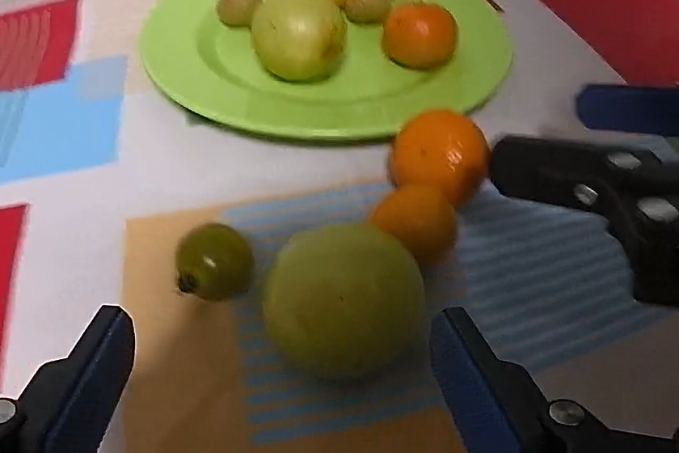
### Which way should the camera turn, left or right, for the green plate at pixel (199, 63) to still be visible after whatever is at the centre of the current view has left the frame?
left

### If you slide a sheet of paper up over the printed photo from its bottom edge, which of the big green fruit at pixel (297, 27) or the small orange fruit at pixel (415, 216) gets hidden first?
the small orange fruit

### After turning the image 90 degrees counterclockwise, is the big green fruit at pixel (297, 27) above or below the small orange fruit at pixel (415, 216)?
below

